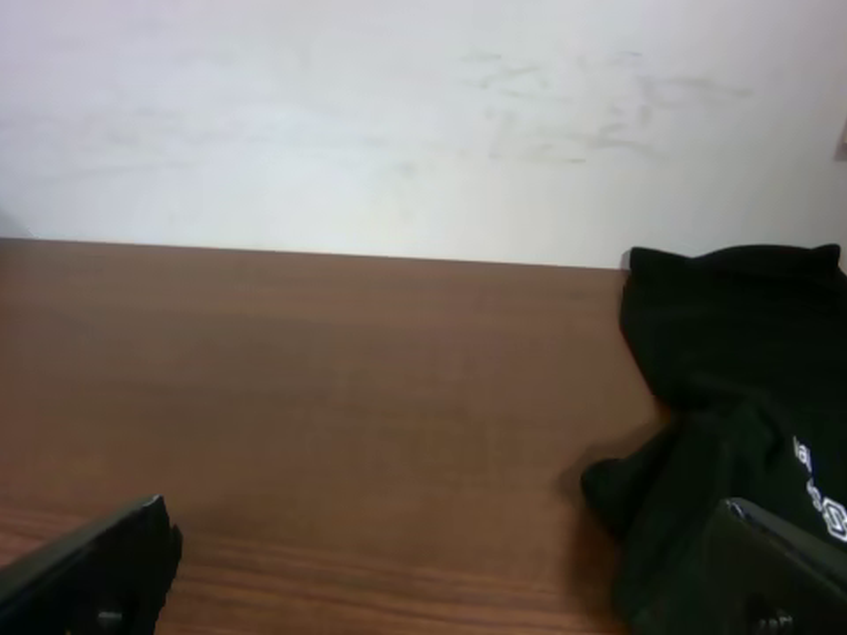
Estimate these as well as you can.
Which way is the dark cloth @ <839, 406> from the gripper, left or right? right
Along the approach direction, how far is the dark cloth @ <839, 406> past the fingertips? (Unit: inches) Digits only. 10.4
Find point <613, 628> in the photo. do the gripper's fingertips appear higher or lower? higher
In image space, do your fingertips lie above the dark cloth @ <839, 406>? no
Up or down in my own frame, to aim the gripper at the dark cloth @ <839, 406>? down
